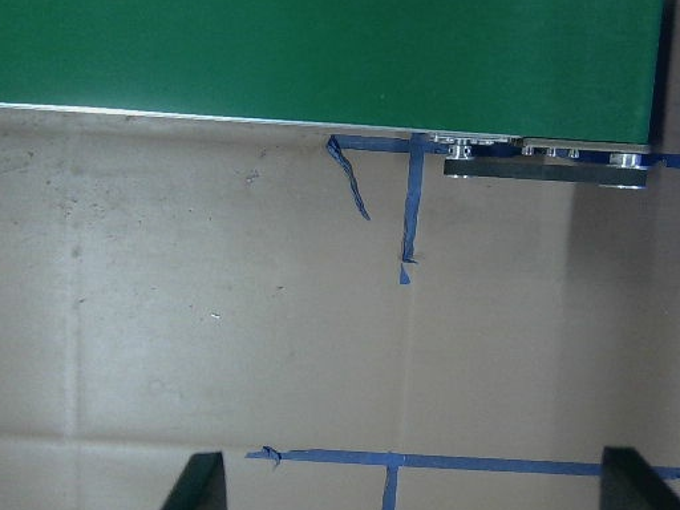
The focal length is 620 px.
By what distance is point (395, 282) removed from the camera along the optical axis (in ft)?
1.51

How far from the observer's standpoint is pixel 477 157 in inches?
15.58

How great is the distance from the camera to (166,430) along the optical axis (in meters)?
0.48

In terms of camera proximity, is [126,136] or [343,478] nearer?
[126,136]

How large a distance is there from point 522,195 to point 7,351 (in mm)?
402

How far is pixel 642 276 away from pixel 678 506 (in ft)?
1.23

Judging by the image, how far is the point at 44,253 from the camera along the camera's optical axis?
0.46 meters

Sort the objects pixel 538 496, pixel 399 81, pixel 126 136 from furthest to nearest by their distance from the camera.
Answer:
pixel 538 496, pixel 126 136, pixel 399 81

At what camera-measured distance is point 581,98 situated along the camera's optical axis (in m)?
0.37

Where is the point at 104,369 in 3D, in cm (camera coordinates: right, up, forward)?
(-17.8, -8.7, 47.6)

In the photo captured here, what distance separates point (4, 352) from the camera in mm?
476

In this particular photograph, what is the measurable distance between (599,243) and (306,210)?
0.22 metres

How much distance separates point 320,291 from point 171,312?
4.42 inches

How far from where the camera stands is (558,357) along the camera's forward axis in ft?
1.52

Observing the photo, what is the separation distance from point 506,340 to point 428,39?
9.01 inches

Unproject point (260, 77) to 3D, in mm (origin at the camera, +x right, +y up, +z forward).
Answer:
(-48, 107, 373)

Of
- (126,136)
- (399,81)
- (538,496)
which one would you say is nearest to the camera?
(399,81)

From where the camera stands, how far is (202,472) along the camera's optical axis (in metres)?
0.14

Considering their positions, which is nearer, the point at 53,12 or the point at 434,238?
the point at 53,12

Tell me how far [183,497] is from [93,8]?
334 mm

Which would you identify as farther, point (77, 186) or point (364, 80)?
point (77, 186)

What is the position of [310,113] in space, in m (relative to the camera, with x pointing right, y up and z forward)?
(-0.018, 0.086, 0.374)

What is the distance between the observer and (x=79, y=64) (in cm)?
37.5
